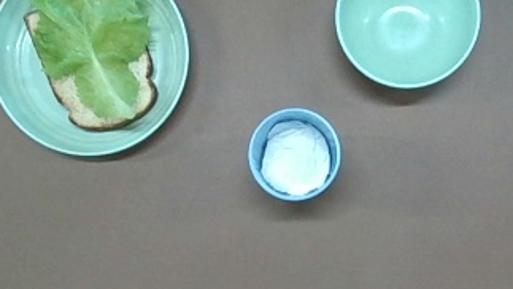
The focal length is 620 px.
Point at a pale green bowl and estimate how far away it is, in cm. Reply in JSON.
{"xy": [408, 5], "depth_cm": 61.1}
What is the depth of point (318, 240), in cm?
63.3
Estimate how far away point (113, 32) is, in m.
0.597
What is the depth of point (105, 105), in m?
0.587
